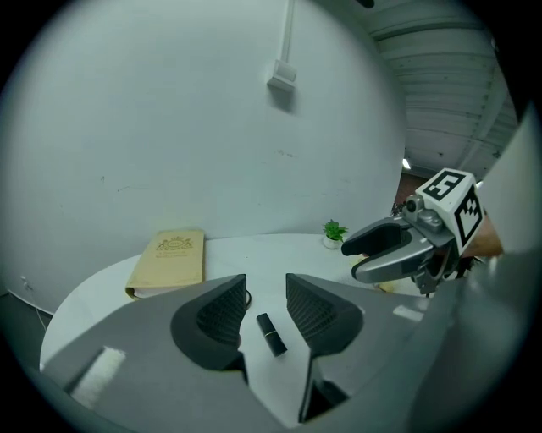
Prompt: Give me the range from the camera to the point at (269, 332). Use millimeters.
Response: I'd estimate 162 millimeters.

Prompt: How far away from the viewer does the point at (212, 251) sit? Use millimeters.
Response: The camera is 368 millimeters from the point at (212, 251).

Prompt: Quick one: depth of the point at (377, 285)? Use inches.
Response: Depth: 10.8 inches.

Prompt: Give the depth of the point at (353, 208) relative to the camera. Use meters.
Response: Approximately 0.781 meters.

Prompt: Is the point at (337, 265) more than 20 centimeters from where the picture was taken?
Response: yes

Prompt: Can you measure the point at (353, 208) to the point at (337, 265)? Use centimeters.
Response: Approximately 58.5 centimeters.

